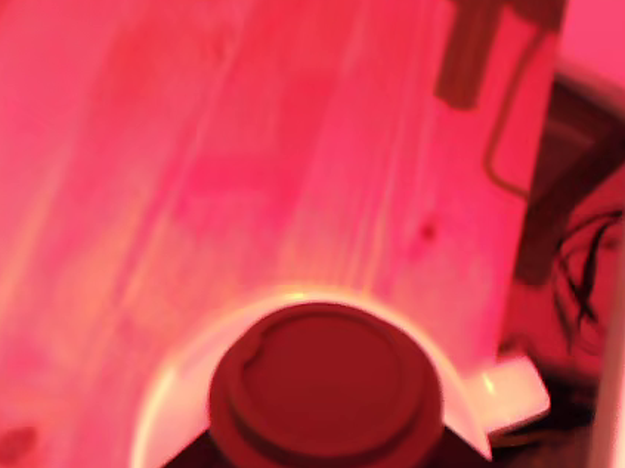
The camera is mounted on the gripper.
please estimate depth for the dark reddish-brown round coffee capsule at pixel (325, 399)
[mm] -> 86 mm
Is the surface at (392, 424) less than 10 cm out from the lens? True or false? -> true
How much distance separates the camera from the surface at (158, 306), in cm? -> 24.6 cm
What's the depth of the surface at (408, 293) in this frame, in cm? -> 25.7 cm
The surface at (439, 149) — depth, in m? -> 0.281 m
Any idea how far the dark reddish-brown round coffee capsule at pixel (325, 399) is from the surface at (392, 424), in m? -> 0.009 m
